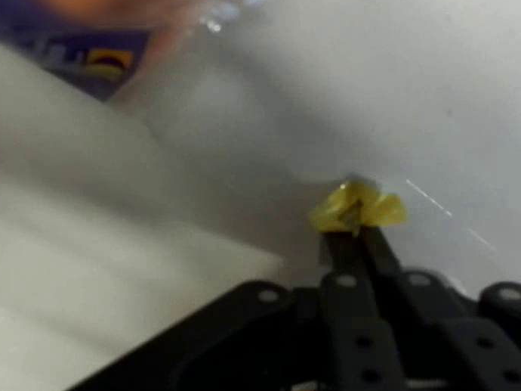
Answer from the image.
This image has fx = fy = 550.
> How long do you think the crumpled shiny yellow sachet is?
Approx. 2.6 cm
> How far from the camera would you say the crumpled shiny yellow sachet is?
Approx. 16.1 cm
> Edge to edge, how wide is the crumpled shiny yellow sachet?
Approx. 1.5 cm
